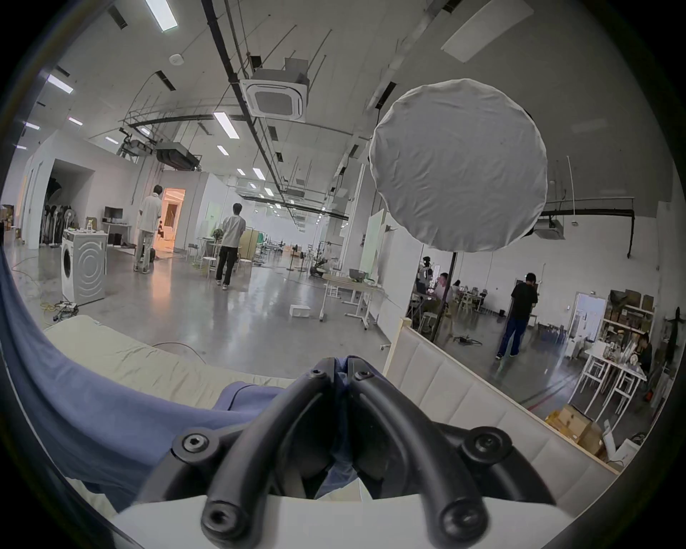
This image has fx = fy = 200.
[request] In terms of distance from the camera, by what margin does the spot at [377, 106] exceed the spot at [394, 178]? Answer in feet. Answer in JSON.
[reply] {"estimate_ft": 8.0}
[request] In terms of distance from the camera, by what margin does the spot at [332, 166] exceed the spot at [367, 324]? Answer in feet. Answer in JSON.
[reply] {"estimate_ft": 11.8}
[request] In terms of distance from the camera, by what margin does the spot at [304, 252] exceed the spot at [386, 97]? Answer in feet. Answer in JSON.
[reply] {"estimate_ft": 13.4}
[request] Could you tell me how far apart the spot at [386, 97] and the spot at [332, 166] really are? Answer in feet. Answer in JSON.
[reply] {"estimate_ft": 13.6}
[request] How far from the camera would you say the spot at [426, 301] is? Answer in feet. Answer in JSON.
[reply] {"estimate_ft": 12.3}
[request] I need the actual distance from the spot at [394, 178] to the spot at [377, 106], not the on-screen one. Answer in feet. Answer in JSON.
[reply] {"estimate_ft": 13.1}
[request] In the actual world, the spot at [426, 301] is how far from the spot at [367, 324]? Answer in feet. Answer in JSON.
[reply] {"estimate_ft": 4.2}
